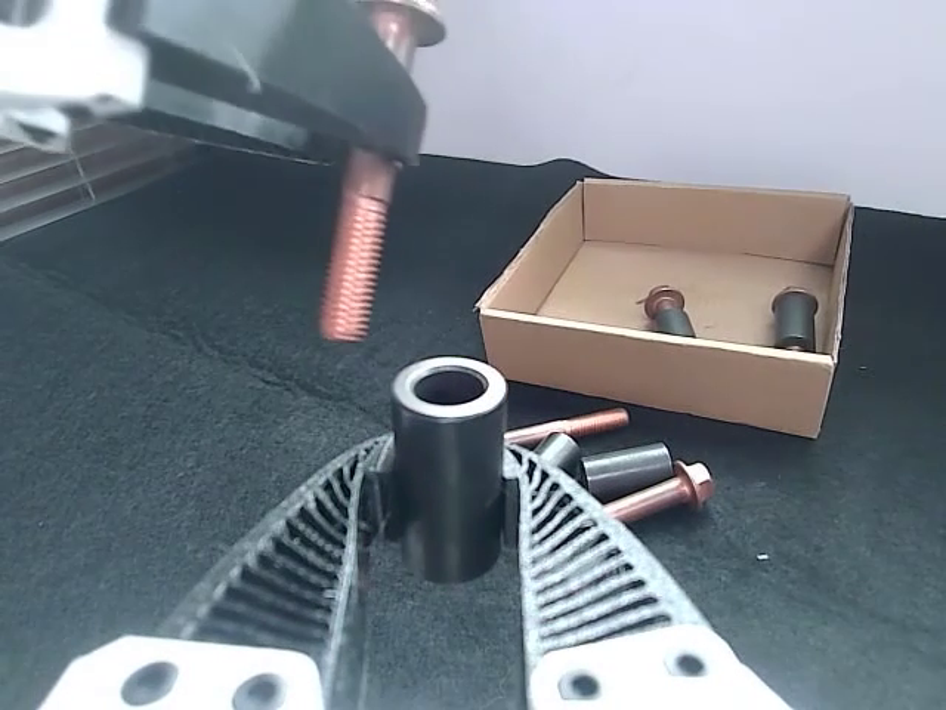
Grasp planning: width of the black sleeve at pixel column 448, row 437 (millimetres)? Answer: It's about 19 millimetres across.
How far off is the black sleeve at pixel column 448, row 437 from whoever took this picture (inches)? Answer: It's roughly 4.4 inches from the lens.
